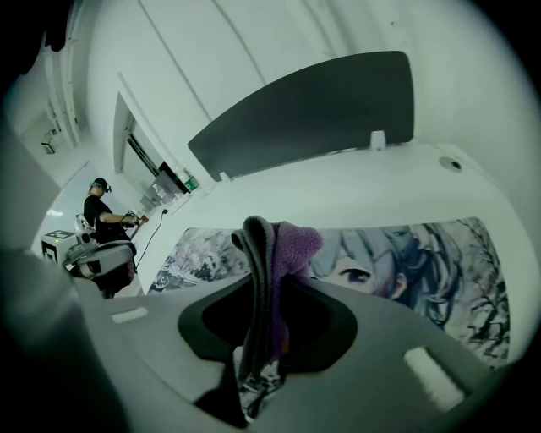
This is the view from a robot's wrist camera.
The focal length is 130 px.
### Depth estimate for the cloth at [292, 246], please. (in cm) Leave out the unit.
9.8

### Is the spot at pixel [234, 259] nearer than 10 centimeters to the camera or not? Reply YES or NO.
NO.

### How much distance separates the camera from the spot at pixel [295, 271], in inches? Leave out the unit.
3.8

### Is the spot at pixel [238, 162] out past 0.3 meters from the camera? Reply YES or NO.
YES.

